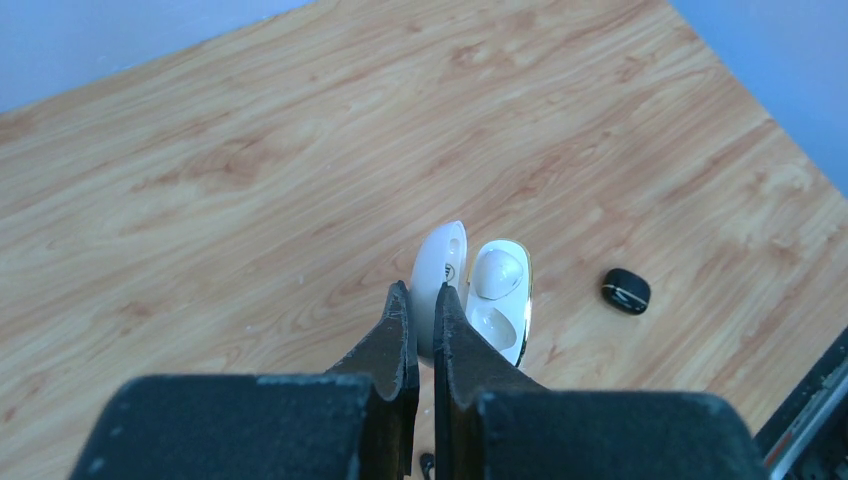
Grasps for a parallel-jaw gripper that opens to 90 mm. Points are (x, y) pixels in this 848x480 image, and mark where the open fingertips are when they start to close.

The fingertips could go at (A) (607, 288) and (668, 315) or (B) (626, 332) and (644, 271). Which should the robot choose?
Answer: B

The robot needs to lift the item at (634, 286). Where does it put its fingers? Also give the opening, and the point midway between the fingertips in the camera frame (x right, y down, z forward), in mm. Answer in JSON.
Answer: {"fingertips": [[592, 271], [652, 311]], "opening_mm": 82, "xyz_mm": [214, 53, 484]}

